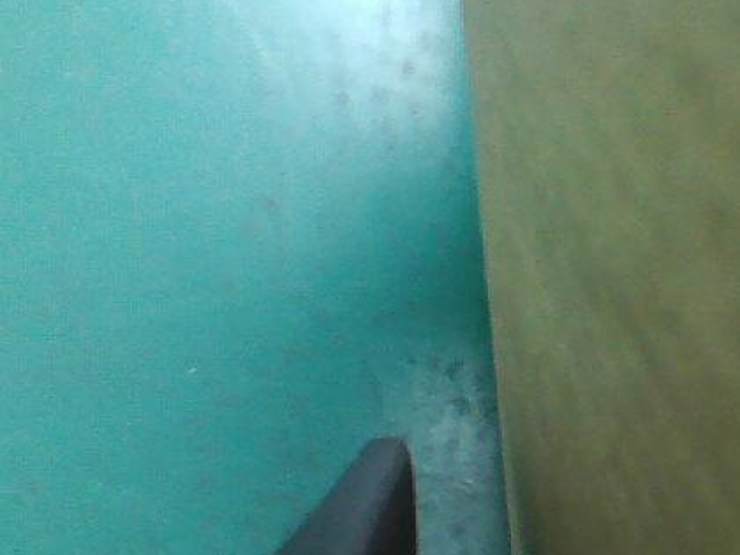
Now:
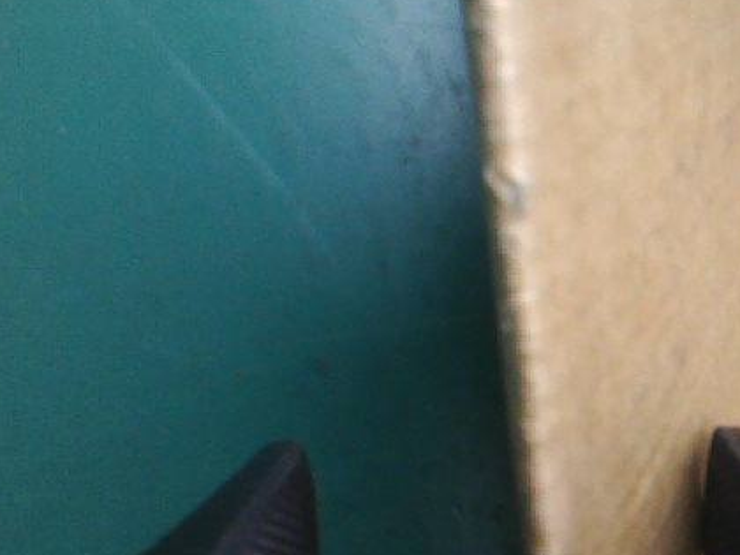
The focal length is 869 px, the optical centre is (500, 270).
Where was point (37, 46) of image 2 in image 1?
out of view
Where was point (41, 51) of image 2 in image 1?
out of view
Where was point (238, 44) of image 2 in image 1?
out of view
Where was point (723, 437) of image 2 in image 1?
on the gripper
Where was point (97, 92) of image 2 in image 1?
out of view
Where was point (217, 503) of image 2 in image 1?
on the gripper
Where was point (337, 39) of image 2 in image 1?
out of view
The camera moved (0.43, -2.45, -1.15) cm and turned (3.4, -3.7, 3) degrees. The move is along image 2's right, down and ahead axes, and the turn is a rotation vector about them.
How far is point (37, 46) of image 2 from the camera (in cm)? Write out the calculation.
Match in image 1: out of view, so can't triangulate
Depth ≈ 20.0 cm
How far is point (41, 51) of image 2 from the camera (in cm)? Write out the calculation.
Match in image 1: out of view, so can't triangulate
Depth ≈ 20.0 cm
